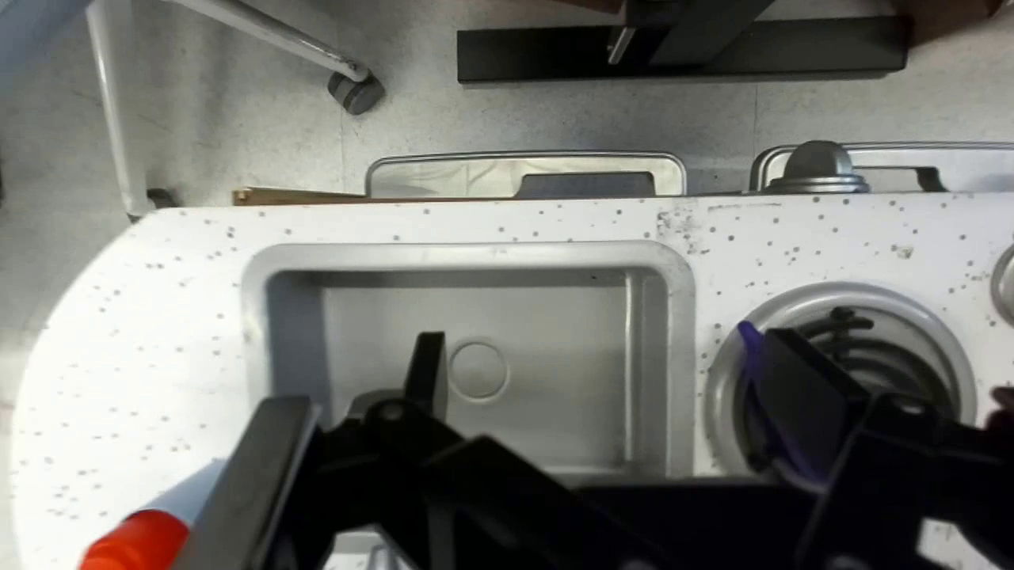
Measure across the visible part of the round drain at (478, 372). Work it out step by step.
Actual size ≈ 4.3 cm
Edges: (478, 340), (478, 400)
Size in the image = 400 - 340 = 60 px
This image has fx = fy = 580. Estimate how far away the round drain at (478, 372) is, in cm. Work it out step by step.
Distance = focal length · actual size / size in the image = 580 · 4.3 / 60 = 41.6 cm
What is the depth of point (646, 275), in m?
0.333
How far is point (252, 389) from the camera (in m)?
0.324
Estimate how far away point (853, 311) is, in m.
0.294
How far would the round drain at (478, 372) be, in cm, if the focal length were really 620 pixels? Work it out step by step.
Distance = focal length · actual size / size in the image = 620 · 4.3 / 60 = 44.4 cm
